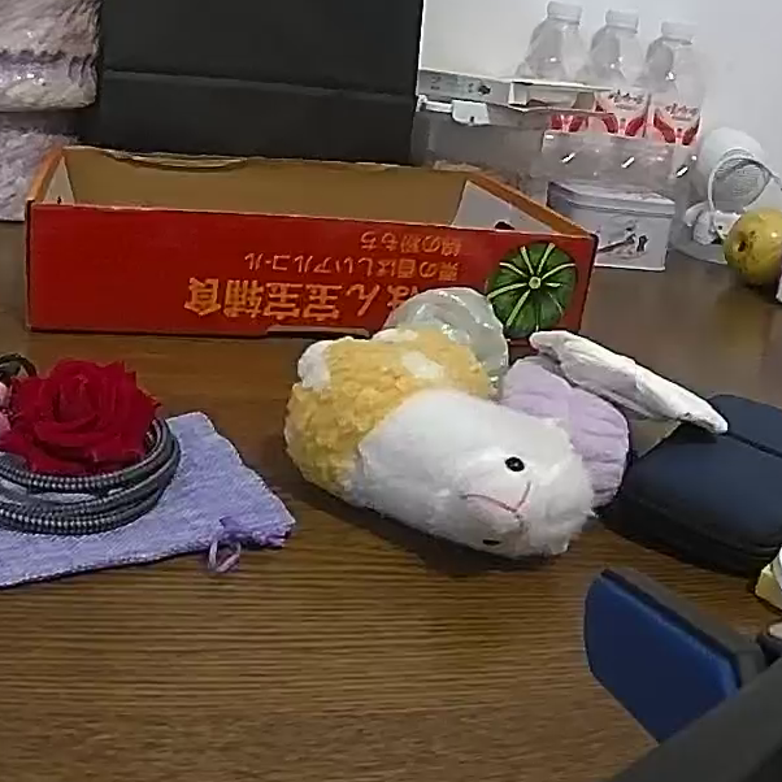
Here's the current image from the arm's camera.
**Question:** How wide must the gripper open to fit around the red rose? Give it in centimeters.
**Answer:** About 5.5 centimetres

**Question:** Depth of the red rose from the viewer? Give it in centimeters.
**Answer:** About 34.6 centimetres

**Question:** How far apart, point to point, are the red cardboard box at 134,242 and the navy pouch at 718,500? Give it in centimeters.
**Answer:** About 31.6 centimetres

